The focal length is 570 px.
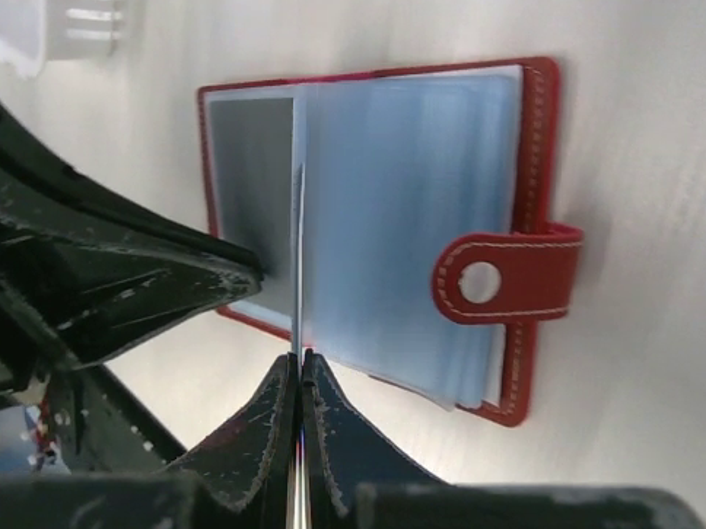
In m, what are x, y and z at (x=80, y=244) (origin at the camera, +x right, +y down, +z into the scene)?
(-0.093, -0.007, 0.191)

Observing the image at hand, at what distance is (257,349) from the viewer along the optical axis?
0.846 ft

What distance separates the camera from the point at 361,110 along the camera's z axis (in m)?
0.185

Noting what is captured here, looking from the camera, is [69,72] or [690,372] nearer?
[690,372]

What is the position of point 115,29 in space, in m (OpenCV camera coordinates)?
(-0.125, -0.124, 0.298)

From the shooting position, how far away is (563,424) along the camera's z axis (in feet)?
0.535

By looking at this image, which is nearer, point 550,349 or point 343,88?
point 550,349

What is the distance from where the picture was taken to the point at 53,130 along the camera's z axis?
0.381m

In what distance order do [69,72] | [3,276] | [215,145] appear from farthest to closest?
[69,72] > [215,145] > [3,276]

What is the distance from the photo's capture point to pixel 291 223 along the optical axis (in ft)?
0.697

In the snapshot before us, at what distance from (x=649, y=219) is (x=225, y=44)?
17.8 centimetres

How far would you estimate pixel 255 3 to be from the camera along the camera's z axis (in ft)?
0.728

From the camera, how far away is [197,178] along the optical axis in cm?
26.8

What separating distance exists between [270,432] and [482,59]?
121 mm

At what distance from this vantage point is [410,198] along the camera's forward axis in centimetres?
17.7

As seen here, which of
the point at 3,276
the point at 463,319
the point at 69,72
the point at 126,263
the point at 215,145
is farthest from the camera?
the point at 69,72

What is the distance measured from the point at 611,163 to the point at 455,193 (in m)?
0.041

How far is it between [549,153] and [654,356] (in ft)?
0.186

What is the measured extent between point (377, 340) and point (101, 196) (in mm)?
116

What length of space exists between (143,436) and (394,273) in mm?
258

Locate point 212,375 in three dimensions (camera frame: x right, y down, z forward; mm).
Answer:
(-73, 57, 290)

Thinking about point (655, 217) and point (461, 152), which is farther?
point (461, 152)

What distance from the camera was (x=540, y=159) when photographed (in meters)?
0.151
